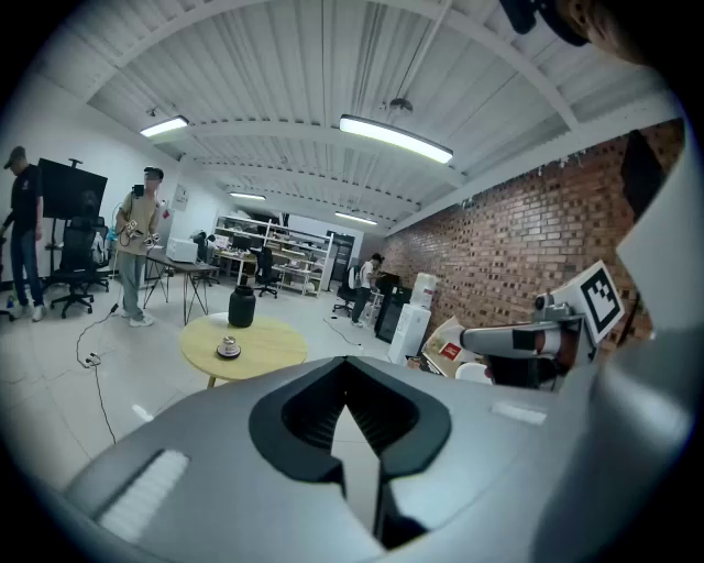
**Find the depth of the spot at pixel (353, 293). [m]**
About 3.783 meters from the camera.

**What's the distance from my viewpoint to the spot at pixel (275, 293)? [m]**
I'd estimate 3.950 meters.

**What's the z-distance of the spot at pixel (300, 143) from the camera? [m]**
The depth is 2.180 meters.

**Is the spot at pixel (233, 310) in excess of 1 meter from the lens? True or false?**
false

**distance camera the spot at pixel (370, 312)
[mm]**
3731 millimeters.

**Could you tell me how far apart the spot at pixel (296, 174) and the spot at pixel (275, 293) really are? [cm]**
Looks like 284.7 centimeters.

